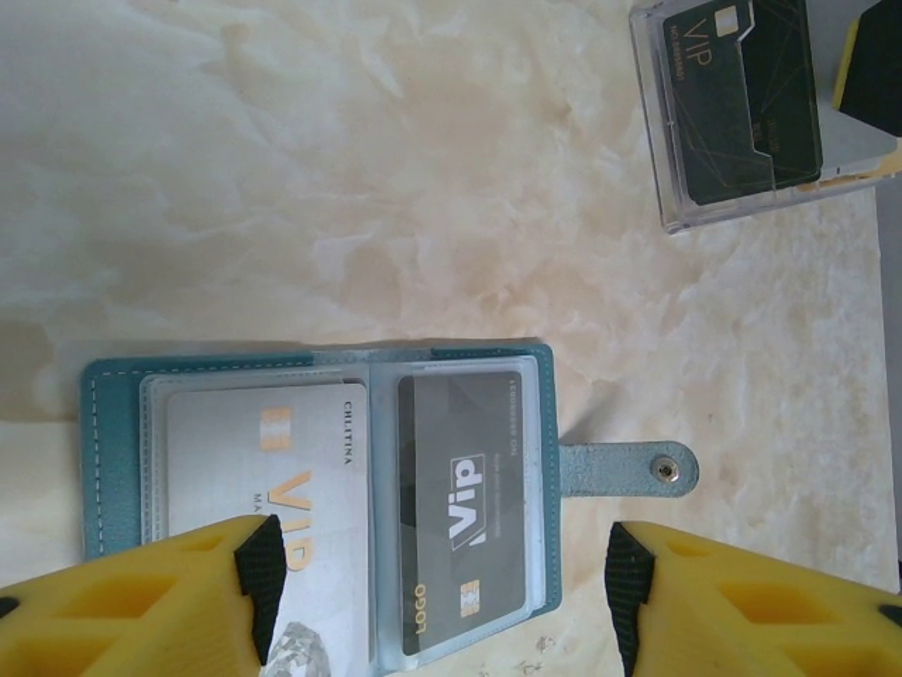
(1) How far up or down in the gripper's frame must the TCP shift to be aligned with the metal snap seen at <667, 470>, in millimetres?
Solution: The TCP, moving up or down in the gripper's own frame to center on the metal snap seen at <667, 470>, needs to go 68 mm down.
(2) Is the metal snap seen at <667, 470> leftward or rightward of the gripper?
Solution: My answer: right.
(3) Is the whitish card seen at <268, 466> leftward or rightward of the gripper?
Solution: My answer: left.
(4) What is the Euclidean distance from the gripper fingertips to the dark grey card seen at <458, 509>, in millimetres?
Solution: 91 mm in a straight line.
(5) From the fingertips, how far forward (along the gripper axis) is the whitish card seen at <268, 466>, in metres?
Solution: I'd say 0.046 m.
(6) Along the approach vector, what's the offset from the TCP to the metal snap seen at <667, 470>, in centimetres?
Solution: That'd be 10.4 cm.
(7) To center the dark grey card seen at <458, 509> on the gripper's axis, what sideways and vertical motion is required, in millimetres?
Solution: It's 4 mm to the right and 57 mm down.
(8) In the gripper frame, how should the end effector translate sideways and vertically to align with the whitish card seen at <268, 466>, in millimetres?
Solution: The in-plane displacement from the gripper axis to the whitish card seen at <268, 466> amounts to 46 mm to the left and 20 mm down.
